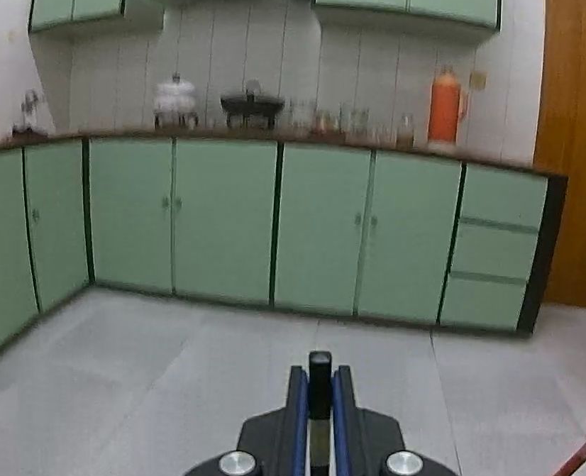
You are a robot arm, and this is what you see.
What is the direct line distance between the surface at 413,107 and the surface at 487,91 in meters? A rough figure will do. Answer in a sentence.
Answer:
Going straight from the surface at 413,107 to the surface at 487,91 covers 0.4 m.
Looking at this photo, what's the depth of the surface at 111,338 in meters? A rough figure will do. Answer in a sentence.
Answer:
Judging by eye, the surface at 111,338 is 1.6 m from the camera.
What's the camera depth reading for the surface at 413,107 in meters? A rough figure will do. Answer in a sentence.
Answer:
Judging by eye, the surface at 413,107 is 2.1 m from the camera.
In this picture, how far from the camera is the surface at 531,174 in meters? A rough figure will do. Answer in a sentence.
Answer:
In this image, the depth of the surface at 531,174 is roughly 1.6 m.
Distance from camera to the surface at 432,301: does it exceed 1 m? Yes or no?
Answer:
yes
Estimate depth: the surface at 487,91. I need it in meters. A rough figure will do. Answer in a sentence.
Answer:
The range from the camera to the surface at 487,91 is 2.0 m.
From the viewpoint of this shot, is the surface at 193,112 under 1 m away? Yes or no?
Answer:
no
